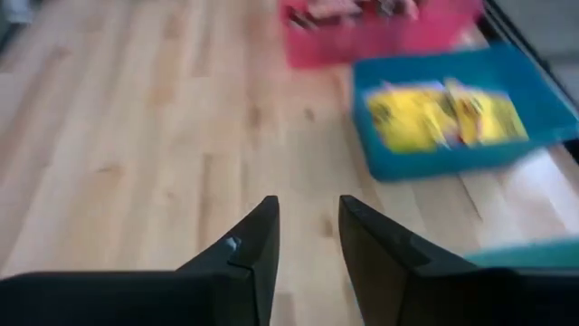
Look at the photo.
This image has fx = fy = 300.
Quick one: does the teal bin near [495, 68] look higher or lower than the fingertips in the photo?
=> The teal bin near [495, 68] is higher in the photo.
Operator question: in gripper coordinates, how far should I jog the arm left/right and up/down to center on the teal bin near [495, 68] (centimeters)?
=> The sideways and vertical offset from the gripper's axis to the teal bin near [495, 68] is 22.4 cm right and 3.9 cm up.
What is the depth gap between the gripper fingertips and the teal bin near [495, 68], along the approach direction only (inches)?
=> 9.9 in more.
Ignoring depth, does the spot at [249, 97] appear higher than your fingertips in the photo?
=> Yes.
